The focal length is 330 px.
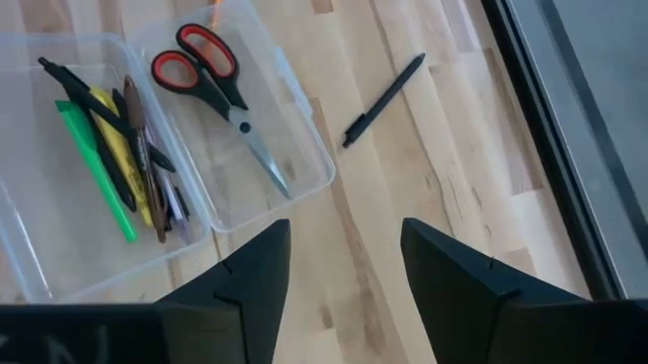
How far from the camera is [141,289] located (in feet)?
0.941

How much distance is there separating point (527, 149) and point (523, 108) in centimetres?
4.8

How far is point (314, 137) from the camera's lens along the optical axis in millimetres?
337

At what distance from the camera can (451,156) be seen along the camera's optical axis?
1.172 ft

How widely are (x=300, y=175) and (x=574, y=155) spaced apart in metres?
0.306

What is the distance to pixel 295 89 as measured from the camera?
34.2 centimetres

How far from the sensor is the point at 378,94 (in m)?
0.357

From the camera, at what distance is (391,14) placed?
1.239 feet

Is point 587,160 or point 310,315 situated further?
point 587,160

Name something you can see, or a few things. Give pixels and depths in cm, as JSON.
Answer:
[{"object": "black pen", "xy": [383, 99], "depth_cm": 35.1}, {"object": "yellow pen", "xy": [118, 152], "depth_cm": 27.7}, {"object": "green marker", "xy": [93, 169], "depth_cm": 27.4}, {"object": "scissors", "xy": [218, 96], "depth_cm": 31.4}]

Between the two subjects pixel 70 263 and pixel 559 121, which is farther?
pixel 559 121

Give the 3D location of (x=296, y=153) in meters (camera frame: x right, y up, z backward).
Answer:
(-0.027, 0.030, -0.331)

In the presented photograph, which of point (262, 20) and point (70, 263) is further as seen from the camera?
point (262, 20)

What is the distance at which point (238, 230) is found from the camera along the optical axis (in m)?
0.309

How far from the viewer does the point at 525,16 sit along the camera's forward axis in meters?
0.397

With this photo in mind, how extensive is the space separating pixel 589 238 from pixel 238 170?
37.6 centimetres

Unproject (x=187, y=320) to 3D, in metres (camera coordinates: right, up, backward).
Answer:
(-0.016, -0.017, -0.040)

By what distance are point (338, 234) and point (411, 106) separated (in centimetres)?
16.1
